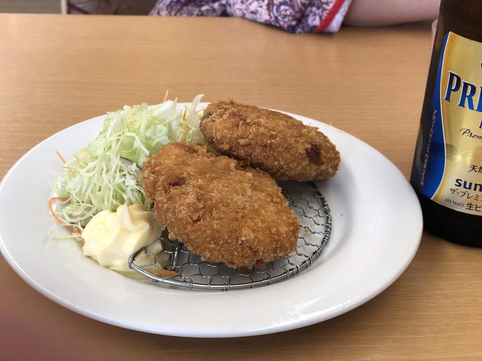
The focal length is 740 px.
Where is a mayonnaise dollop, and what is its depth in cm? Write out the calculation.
Position in the image: (121, 237)
Endpoints: (84, 251), (158, 223)
Size in pixels = sqrt((158 - 84)**2 + (251 - 223)**2) = 79 px
Physical size ~ 4.5 cm
Depth = focal length * physical size / size in pixels = 740 * 4.5 / 79 = 42.2 cm
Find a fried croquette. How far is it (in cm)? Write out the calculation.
Position in the image: (219, 206)
Endpoints: (144, 163), (294, 249)
Size in pixels = sqrt((294 - 144)**2 + (249 - 163)**2) = 173 px
Physical size ~ 9.8 cm
Depth = focal length * physical size / size in pixels = 740 * 9.8 / 173 = 41.9 cm
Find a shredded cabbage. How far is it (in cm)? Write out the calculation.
Position in the image: (108, 165)
Endpoints: (58, 215), (202, 95)
Size in pixels = sqrt((202 - 58)**2 + (215 - 95)**2) = 187 px
Physical size ~ 12.1 cm
Depth = focal length * physical size / size in pixels = 740 * 12.1 / 187 = 47.9 cm
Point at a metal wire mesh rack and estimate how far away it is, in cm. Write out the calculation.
Position in the image: (243, 277)
Endpoints: (147, 277), (329, 224)
Size in pixels = sqrt((329 - 147)**2 + (277 - 224)**2) = 190 px
Physical size ~ 11.0 cm
Depth = focal length * physical size / size in pixels = 740 * 11.0 / 190 = 42.8 cm
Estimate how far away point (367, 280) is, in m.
0.39
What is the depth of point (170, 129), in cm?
50.4
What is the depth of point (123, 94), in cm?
64.0
